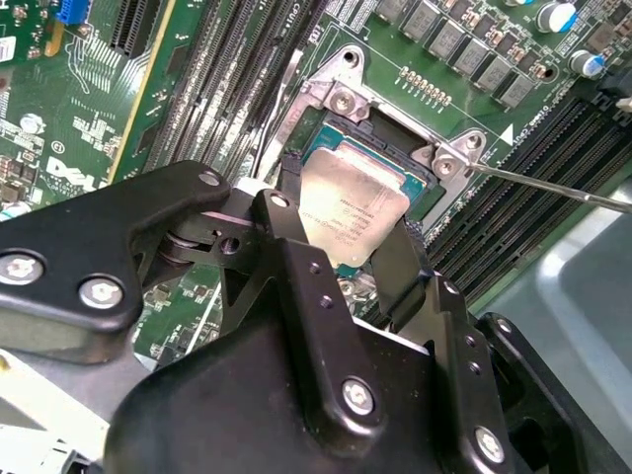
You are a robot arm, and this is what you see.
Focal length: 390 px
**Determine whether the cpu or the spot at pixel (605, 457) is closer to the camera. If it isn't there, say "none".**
the spot at pixel (605, 457)

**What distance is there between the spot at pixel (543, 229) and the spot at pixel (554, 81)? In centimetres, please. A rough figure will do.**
6 cm

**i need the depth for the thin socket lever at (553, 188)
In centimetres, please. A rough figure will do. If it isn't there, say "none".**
11 cm

